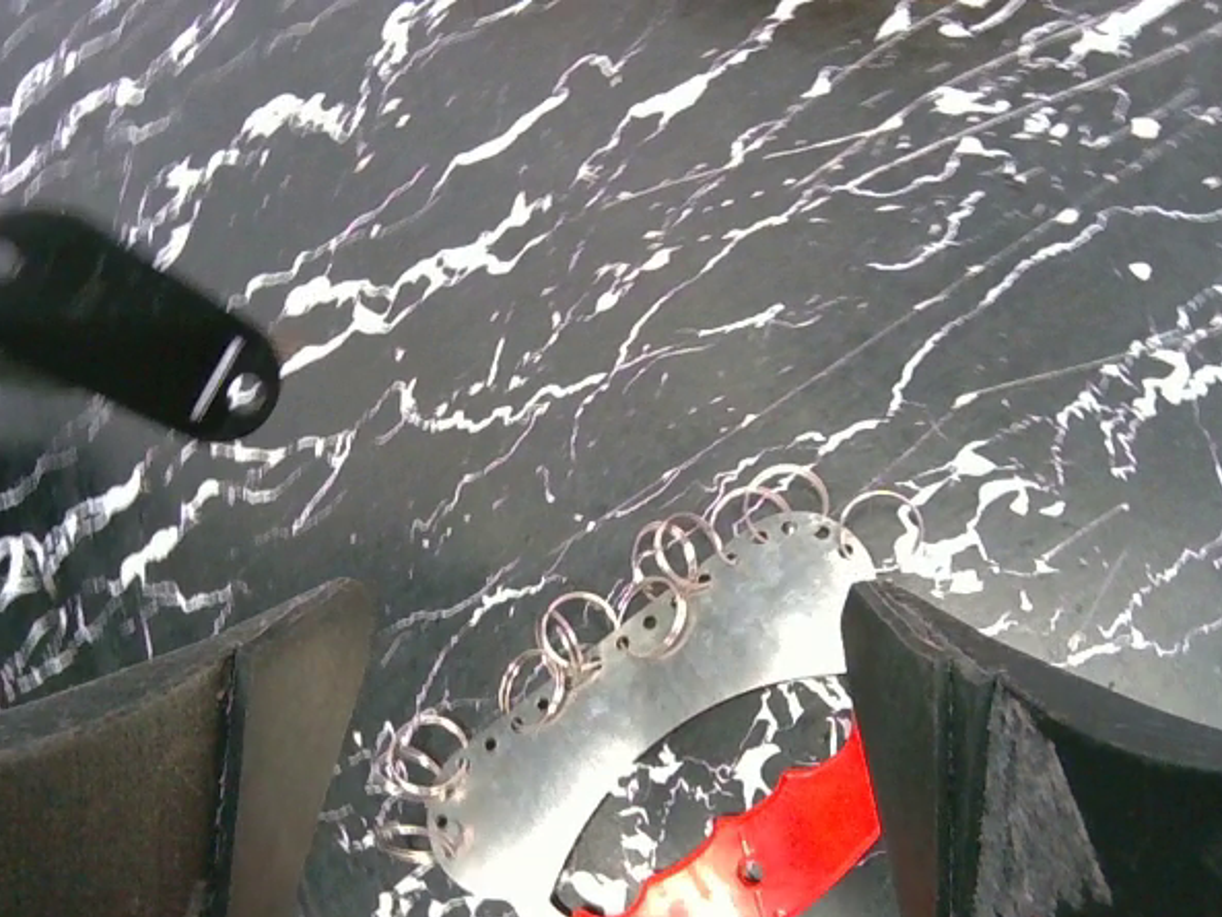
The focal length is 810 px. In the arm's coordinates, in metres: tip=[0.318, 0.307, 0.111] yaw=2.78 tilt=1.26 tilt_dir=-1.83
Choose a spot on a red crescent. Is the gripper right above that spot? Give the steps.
Red crescent: pixel (753, 870)
Spot straight below the gripper: (710, 670)
Gap right in the picture ≈ 0.010 m
Gap up in the picture ≈ -0.052 m
Picture right, in the arm's axes = (cos(yaw), sin(yaw)) = (cos(2.78), sin(2.78)) = (-0.935, 0.354)
Picture up, in the arm's axes = (-sin(yaw), cos(yaw)) = (-0.354, -0.935)
Move = gap right · picture right + gap up · picture up = 0.010 · (-0.935, 0.354) + (-0.052) · (-0.354, -0.935) = (0.009, 0.052) m
New position = tip + move = (0.318, 0.307) + (0.009, 0.052) = (0.327, 0.359) m
Distance to move = √(0.009² + 0.052²) = 0.053 m
Lined up (within 0.02 m)? 0.053 ≥ 0.02, so no
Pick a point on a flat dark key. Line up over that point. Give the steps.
Flat dark key: pixel (174, 351)
Spot straight below the gripper: (710, 670)
Gap right in the picture ≈ -0.051 m
Gap up in the picture ≈ 0.029 m
Picture right, in the arm's axes = (cos(yaw), sin(yaw)) = (cos(2.78), sin(2.78)) = (-0.935, 0.354)
Picture up, in the arm's axes = (-sin(yaw), cos(yaw)) = (-0.354, -0.935)
Move = gap right · picture right + gap up · picture up = -0.051 · (-0.935, 0.354) + 0.029 · (-0.354, -0.935) = (0.037, -0.045) m
New position = tip + move = (0.318, 0.307) + (0.037, -0.045) = (0.355, 0.262) m
Distance to move = √(0.037² + (-0.045)²) = 0.058 m
Already lined up (within 0.02 m)? 0.058 ≥ 0.02, so no
